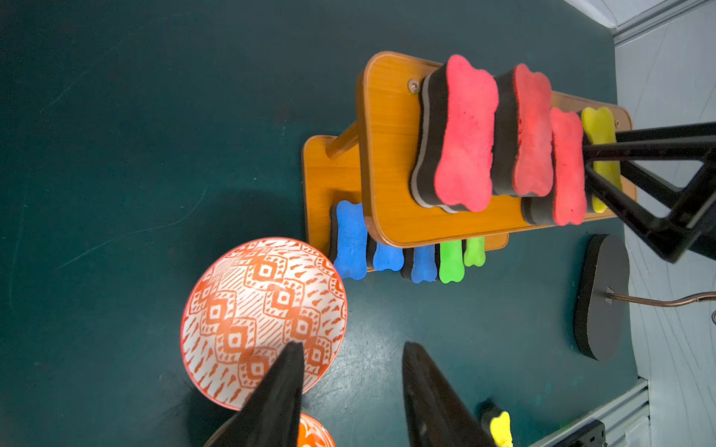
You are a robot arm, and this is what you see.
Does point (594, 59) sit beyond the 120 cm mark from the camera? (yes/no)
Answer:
no
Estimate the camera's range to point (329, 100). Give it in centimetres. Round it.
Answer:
Around 27 cm.
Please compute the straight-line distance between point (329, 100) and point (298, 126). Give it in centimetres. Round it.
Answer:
The distance is about 5 cm.
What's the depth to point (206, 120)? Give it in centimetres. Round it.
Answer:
Estimated at 22 cm.
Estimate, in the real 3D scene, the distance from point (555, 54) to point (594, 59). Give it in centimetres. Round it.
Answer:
My estimate is 14 cm.
